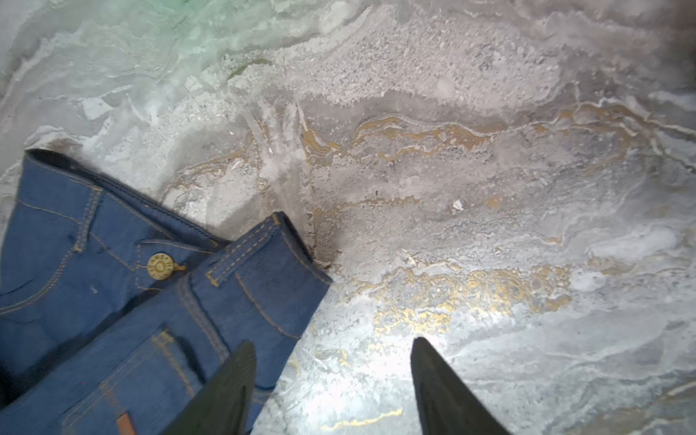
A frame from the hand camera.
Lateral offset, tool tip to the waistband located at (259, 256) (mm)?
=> left 44 mm
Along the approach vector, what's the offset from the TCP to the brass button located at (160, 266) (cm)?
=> 9.7 cm
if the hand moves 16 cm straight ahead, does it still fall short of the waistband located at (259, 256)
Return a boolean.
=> false
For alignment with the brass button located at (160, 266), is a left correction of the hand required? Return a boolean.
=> true
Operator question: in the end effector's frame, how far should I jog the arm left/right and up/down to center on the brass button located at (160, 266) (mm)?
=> left 135 mm and down 37 mm
